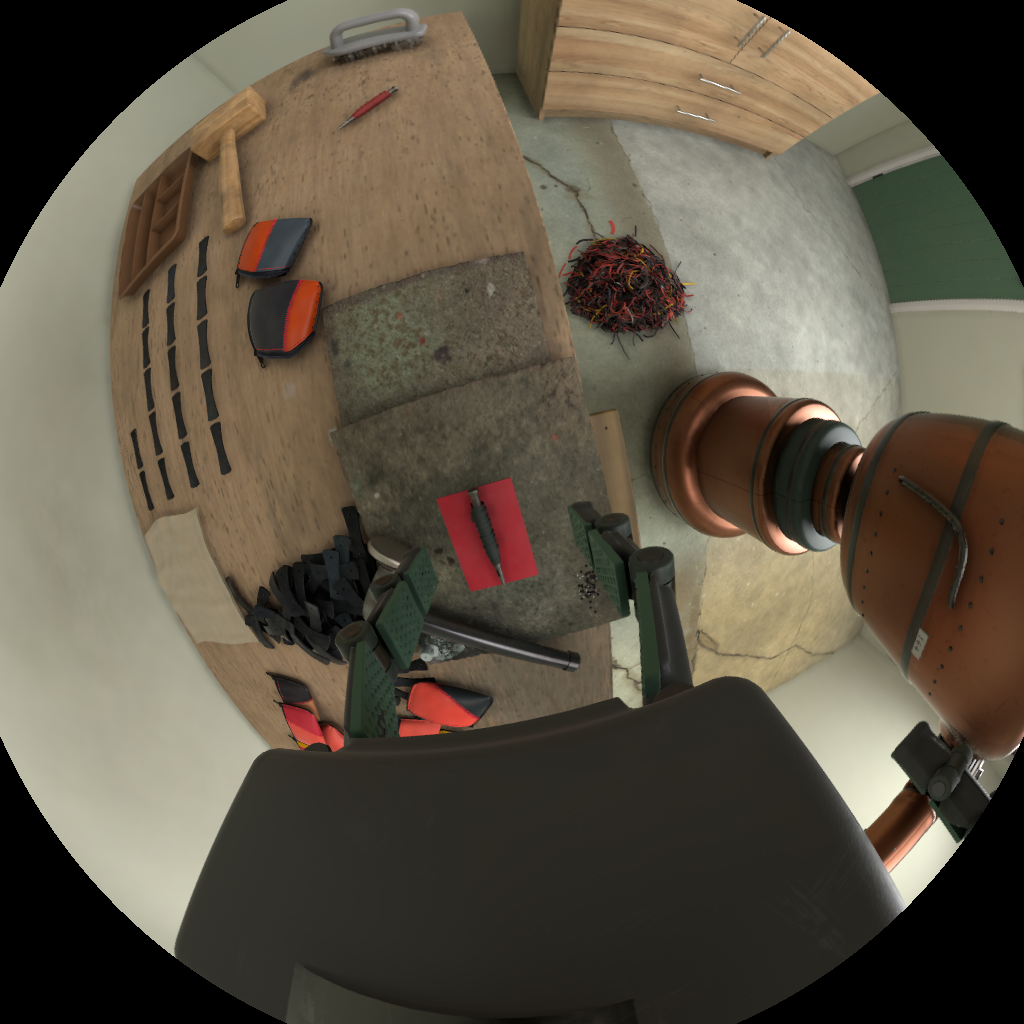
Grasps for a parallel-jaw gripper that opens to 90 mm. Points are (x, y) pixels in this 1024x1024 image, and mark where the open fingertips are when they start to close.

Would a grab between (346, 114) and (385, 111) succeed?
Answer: Yes

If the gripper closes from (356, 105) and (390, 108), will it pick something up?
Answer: Yes

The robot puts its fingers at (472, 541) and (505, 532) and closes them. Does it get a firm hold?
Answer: Yes

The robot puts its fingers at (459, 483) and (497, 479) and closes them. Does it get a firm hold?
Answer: No

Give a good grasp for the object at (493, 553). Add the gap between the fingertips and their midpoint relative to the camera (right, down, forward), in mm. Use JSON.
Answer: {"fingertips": [[469, 541], [507, 532]], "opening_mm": 36, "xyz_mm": [-22, 23, 310]}

